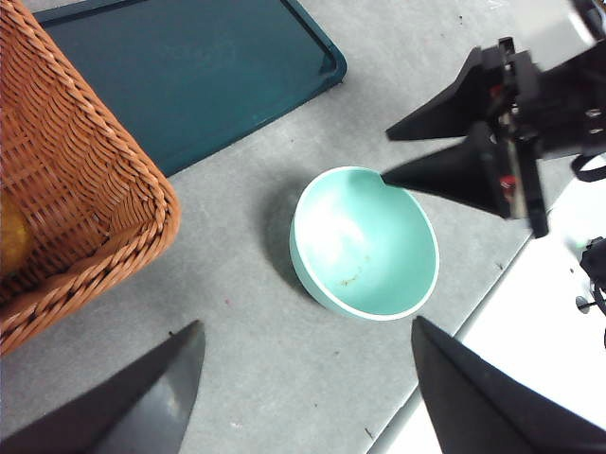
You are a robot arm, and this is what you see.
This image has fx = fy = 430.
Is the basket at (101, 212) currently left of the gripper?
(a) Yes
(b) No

a

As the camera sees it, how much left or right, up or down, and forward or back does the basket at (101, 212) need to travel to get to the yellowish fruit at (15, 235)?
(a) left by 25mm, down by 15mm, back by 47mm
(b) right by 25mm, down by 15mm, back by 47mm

a

